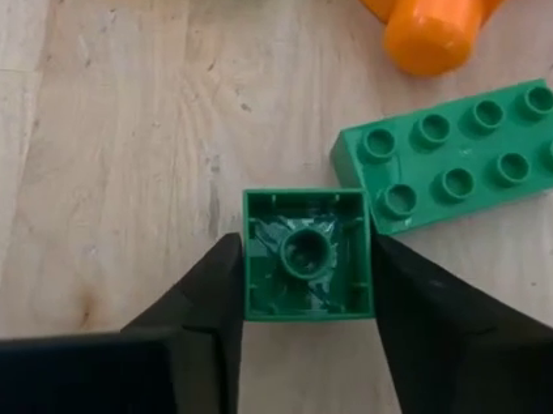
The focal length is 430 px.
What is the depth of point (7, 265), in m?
0.12
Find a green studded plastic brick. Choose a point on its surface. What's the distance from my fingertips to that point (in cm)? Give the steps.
Where the fingertips would meet: pixel (309, 254), depth ≈ 10.9 cm
Green studded plastic brick: pixel (442, 161), depth ≈ 11.4 cm
Forward = object depth - fingertip depth = 11.4 - 10.9 = 0.5 cm
Right of the fingertips ≈ 3.6 cm
Down from the fingertips ≈ -2.4 cm
Total distance = √(forward² + right² + down²) = √(0.5² + 3.6² + (-2.4)²) = 4.4 cm
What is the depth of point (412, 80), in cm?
14.2
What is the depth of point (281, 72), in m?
0.14
